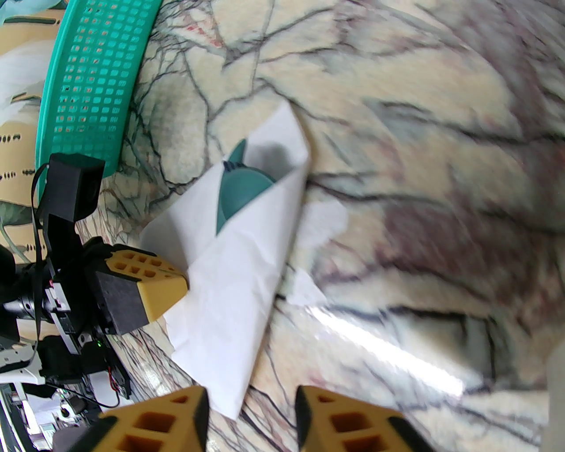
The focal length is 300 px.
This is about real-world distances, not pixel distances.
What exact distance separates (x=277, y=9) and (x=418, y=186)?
5.17 inches

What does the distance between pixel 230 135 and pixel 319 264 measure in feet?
0.31

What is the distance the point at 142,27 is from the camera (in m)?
0.25

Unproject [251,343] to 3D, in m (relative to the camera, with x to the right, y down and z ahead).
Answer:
(-0.002, 0.068, 0.168)

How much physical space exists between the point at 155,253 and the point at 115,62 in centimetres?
20.8

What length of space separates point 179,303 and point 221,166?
11.9cm

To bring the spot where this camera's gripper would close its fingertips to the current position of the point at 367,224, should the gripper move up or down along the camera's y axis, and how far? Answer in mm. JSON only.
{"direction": "up", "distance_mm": 51}

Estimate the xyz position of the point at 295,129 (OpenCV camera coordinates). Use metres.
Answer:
(0.020, -0.049, 0.141)

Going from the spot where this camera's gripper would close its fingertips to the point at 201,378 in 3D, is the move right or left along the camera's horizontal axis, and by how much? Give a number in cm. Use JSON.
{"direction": "left", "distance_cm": 4.6}

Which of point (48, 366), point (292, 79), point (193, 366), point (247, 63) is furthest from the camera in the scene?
point (48, 366)

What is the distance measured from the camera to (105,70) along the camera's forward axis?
24.8 centimetres

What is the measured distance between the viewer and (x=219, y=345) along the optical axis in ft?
0.64

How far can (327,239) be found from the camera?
0.14 m

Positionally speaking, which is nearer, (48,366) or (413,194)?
(413,194)

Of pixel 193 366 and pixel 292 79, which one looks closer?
pixel 292 79

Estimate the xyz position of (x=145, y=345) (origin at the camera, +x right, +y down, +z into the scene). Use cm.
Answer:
(-12.9, 13.8, 31.4)

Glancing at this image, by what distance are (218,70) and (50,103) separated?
178 mm

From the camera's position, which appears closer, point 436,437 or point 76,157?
point 436,437

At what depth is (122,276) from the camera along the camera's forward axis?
0.19m

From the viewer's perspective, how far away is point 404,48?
9.5 cm

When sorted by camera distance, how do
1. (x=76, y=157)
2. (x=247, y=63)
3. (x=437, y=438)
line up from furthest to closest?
(x=76, y=157), (x=247, y=63), (x=437, y=438)

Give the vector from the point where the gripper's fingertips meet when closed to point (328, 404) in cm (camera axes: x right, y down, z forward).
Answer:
(1.8, 0.0, -2.0)

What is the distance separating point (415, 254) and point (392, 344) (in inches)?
1.62

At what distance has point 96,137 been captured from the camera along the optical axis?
279 millimetres

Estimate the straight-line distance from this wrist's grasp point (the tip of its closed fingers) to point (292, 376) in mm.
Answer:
77

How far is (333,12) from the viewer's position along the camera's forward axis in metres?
0.12

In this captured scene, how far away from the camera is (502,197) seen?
3.01 inches
